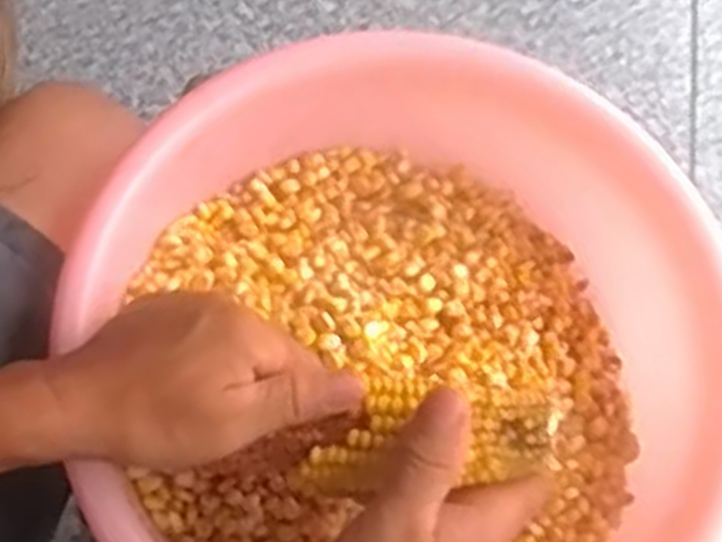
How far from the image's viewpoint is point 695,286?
55.3cm

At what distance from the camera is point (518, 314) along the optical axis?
0.579m

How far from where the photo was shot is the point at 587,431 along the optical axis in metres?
0.567

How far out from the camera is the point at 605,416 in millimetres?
574

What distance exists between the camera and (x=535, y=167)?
59.8cm

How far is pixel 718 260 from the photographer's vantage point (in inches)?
21.59

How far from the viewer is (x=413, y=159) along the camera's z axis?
0.616 meters

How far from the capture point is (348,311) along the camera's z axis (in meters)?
0.537

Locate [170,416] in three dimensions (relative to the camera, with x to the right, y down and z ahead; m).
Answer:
(-0.078, 0.059, 0.423)

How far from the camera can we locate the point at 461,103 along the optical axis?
1.899 feet
